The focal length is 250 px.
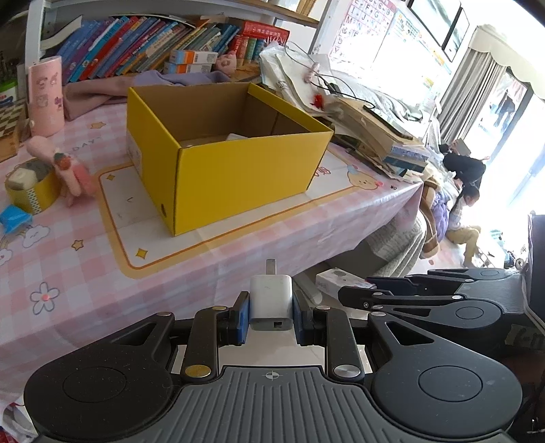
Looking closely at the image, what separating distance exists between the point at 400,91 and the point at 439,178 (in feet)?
2.89

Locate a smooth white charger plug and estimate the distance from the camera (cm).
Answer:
[270,302], 13.1 cm

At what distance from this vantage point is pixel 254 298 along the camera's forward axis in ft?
0.44

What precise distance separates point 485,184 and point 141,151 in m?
3.80

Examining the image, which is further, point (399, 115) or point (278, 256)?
point (399, 115)

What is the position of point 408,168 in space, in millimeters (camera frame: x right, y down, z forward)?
(366, -181, 607)

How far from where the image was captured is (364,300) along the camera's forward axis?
7.21 inches

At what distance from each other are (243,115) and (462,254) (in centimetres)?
243.7

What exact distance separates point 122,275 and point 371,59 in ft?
6.25

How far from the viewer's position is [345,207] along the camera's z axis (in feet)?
1.41

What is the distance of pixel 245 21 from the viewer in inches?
25.69

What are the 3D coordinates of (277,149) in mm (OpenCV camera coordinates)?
(4, -101, 287)

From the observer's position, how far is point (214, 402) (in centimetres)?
4.9

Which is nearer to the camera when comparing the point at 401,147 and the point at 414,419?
the point at 414,419

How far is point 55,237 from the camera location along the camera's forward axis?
0.22 meters

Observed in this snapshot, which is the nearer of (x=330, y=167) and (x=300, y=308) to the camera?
(x=300, y=308)

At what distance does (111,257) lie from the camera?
0.771ft

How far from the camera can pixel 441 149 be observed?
2376 millimetres
